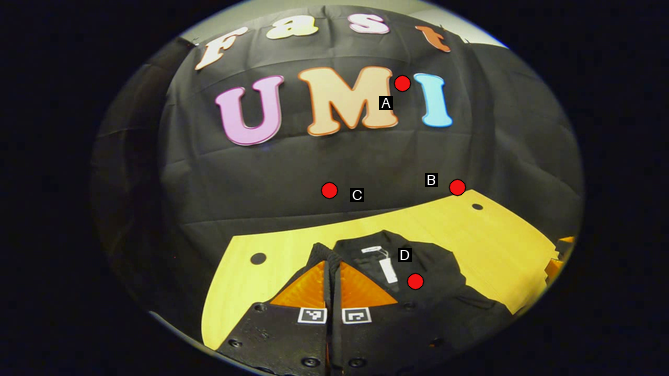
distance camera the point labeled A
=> Approximately 471 millimetres
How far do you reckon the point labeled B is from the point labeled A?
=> Approximately 585 millimetres
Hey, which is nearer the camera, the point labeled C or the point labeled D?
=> The point labeled D
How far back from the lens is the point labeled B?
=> Approximately 647 millimetres
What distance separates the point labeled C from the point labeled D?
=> Approximately 469 millimetres
